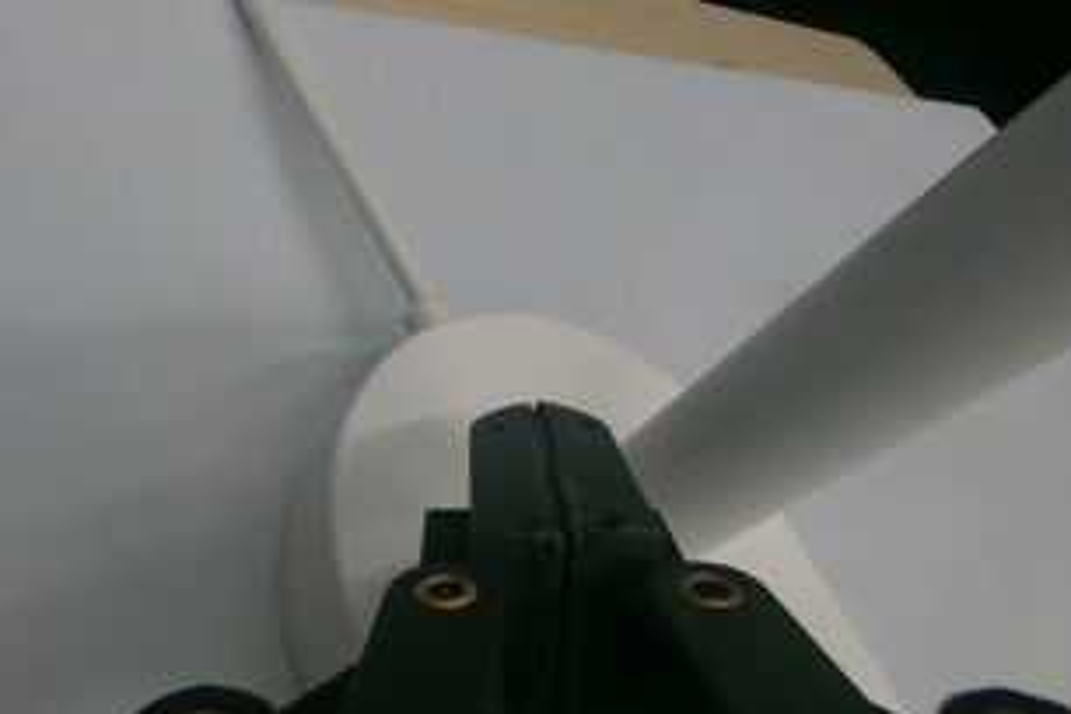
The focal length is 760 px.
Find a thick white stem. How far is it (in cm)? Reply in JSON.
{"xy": [950, 246], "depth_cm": 7.5}
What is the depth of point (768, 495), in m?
0.10
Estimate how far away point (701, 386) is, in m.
0.10
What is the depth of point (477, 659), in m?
0.06
